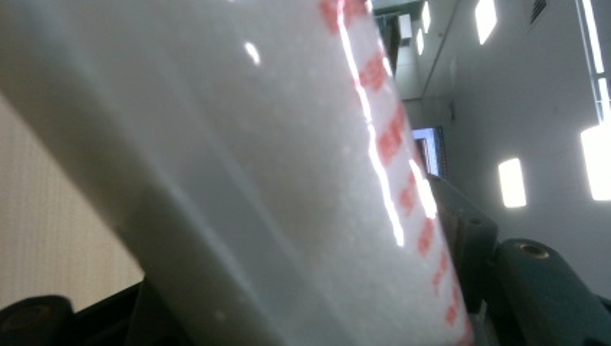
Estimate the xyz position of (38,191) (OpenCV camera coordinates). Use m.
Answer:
(-0.128, 0.009, 0.149)

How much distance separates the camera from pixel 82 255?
6.68 inches

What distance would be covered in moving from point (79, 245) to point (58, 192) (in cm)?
3.1

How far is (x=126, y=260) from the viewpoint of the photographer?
0.653 ft

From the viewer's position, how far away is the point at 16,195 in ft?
0.460

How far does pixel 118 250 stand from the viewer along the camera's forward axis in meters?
0.195

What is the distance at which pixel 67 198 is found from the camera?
163 millimetres

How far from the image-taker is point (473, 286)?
8.2 centimetres

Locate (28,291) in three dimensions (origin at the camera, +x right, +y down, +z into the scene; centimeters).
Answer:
(-12.7, 5.5, 14.2)

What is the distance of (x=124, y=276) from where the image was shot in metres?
0.198

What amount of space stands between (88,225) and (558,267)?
0.208 meters

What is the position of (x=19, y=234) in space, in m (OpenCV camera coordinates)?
(-0.129, 0.028, 0.140)

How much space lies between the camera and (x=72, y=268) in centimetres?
16.4

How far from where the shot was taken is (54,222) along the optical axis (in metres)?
0.156
